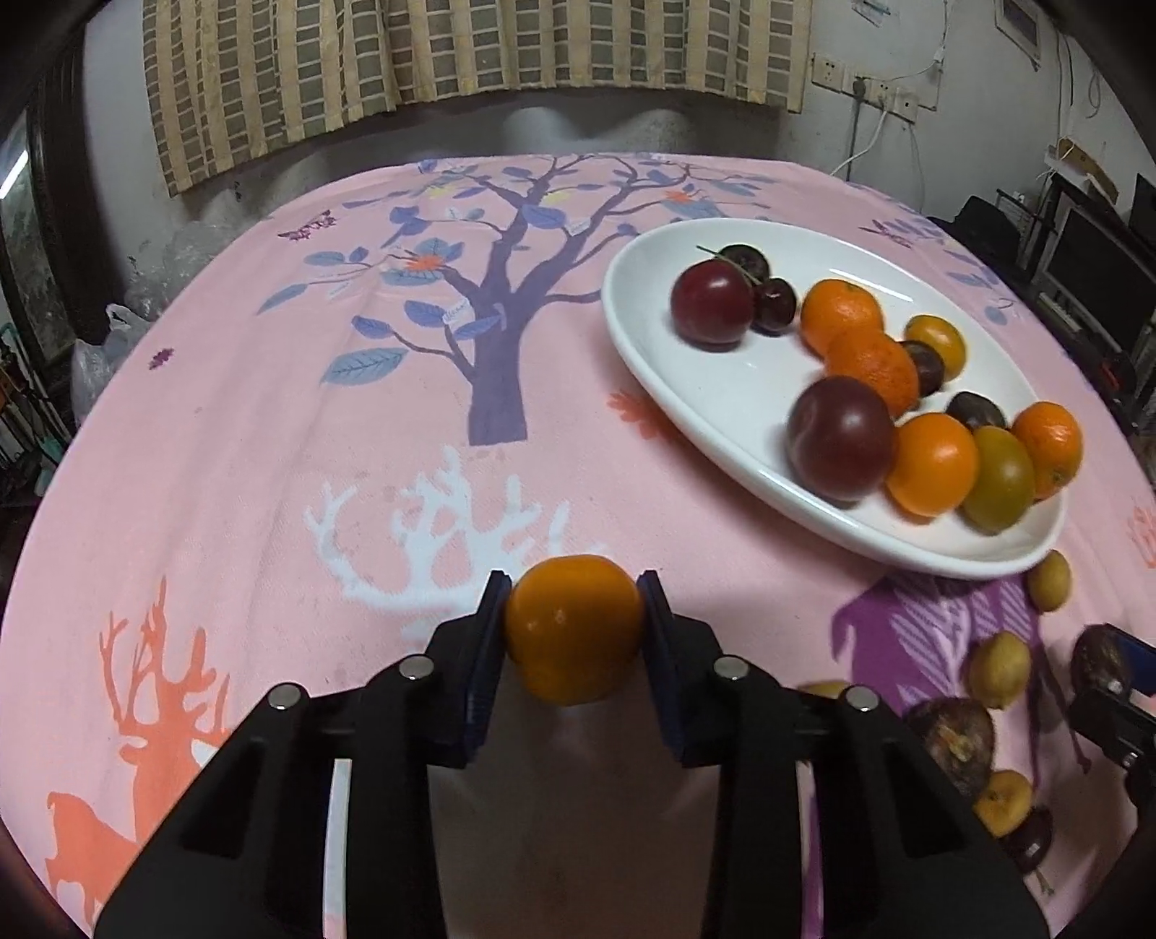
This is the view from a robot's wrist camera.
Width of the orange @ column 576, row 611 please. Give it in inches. 1.3 inches.
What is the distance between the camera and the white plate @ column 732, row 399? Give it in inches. 6.8 inches.
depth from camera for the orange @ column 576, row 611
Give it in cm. 9.5 centimetres.
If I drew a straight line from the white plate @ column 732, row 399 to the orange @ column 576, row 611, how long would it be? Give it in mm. 118 millimetres.
